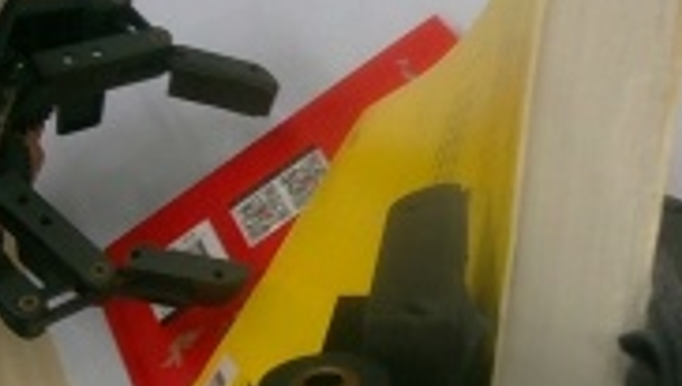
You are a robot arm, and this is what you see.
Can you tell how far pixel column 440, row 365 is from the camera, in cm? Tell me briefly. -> The estimated depth of pixel column 440, row 365 from the camera is 7.7 cm.
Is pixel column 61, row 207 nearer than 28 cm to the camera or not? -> no
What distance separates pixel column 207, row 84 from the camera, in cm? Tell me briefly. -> The camera is separated from pixel column 207, row 84 by 32.5 cm.
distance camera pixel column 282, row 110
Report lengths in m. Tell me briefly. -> Seen from the camera, pixel column 282, row 110 lies at a depth of 0.360 m.
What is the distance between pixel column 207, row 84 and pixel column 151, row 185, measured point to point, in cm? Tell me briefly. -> From pixel column 207, row 84 to pixel column 151, row 185 it is 6.7 cm.
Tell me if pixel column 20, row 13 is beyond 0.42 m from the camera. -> no
